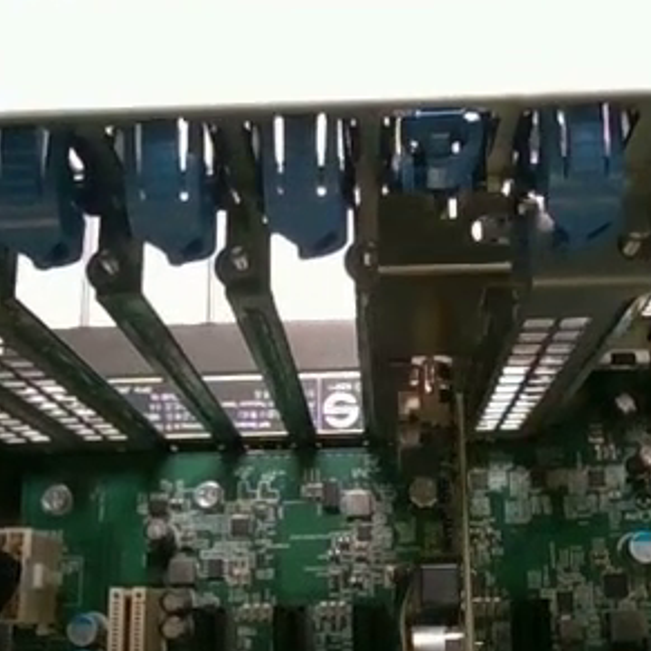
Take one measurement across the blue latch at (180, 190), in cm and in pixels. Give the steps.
Real span ≈ 1.2 cm
Edges: (127, 195), (212, 188)
Span in pixels = √((212 - 127)² + (195 - 188)²) = 85 px
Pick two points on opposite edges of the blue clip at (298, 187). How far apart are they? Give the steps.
Real span ≈ 1.2 cm
Edges: (265, 187), (347, 187)
Span in pixels = 347 - 265 = 82 px
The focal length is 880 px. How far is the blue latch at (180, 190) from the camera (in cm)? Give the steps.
Distance from the camera = focal length × real span / span in pixels = 880 × 1.2 / 85 = 12.4 cm
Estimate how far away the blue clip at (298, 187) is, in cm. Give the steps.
Distance from the camera = focal length × real span / span in pixels = 880 × 1.2 / 82 = 12.9 cm
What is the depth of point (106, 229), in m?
0.138
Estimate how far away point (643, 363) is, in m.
0.223
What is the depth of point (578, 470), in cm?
24.0
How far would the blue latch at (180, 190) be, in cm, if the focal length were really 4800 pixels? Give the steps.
Distance from the camera = focal length × real span / span in pixels = 4800 × 1.2 / 85 = 67.8 cm
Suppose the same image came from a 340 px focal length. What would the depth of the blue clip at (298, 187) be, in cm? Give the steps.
Distance from the camera = focal length × real span / span in pixels = 340 × 1.2 / 82 = 5.0 cm
